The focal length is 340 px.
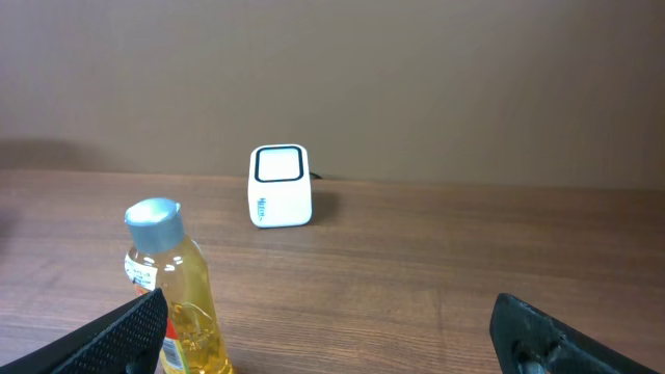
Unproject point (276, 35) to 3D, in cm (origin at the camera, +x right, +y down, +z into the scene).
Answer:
(-8.5, -24.5, 54.7)

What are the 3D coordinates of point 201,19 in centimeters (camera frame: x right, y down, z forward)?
(-21.1, -27.5, 55.2)

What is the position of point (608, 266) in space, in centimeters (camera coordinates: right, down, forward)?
(33.1, 9.5, 39.6)

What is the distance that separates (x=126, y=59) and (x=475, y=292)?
2.194 ft

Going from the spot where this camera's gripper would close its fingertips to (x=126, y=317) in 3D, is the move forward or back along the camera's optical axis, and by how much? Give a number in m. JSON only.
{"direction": "back", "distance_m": 0.018}

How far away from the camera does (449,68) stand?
534 mm

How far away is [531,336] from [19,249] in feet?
1.99

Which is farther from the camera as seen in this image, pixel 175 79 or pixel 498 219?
pixel 175 79

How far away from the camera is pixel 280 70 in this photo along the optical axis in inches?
22.51

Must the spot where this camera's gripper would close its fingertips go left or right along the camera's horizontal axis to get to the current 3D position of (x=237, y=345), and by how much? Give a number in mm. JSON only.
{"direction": "left", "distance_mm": 85}

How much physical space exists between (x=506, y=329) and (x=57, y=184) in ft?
2.67

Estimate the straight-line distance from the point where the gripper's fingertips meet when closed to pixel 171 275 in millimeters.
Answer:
152

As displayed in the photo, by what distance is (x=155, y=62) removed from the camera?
59.5 cm

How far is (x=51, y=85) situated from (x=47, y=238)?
339 mm

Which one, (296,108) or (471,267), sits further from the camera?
(296,108)

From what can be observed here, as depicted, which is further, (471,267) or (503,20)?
(503,20)

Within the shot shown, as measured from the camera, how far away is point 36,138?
0.70 meters

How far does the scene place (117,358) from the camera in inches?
2.92

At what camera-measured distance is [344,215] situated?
520 millimetres

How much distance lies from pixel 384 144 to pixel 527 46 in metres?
0.26

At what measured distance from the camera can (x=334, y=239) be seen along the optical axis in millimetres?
461

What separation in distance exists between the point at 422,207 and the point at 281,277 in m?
0.26

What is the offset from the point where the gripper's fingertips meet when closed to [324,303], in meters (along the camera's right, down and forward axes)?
(-0.004, 0.089, 0.260)

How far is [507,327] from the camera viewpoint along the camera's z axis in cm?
8.6

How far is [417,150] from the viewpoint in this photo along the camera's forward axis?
603 mm

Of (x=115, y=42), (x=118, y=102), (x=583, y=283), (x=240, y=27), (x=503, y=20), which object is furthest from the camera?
(x=118, y=102)

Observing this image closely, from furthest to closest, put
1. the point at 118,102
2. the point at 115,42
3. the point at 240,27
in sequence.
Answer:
the point at 118,102 → the point at 115,42 → the point at 240,27
